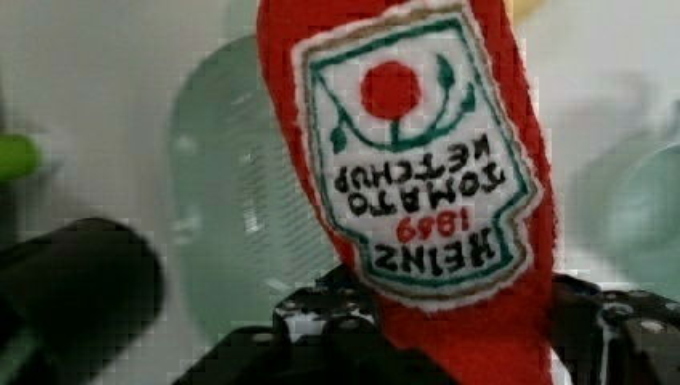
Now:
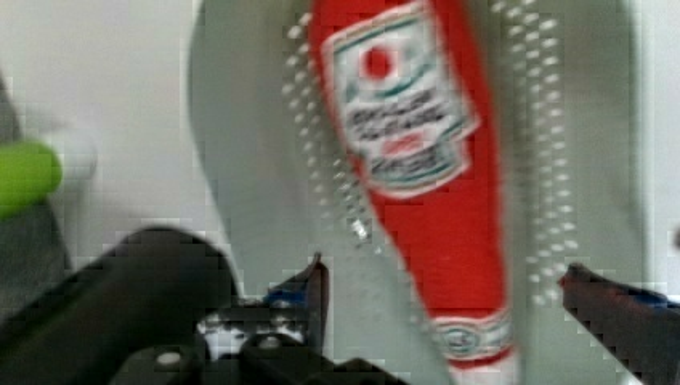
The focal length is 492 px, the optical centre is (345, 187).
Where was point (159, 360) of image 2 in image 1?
on the gripper
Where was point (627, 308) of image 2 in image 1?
on the gripper
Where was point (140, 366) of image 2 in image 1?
on the gripper
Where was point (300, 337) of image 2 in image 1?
on the gripper
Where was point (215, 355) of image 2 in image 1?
on the gripper
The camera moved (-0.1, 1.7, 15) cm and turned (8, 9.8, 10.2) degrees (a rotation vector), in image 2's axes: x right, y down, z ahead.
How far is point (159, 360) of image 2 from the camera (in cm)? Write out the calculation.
Match in image 1: it moves with the camera, so can't triangulate
Depth by eye ~ 9.5 cm
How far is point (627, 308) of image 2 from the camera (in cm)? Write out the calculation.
Match in image 1: it moves with the camera, so can't triangulate
Depth by eye ~ 13.3 cm
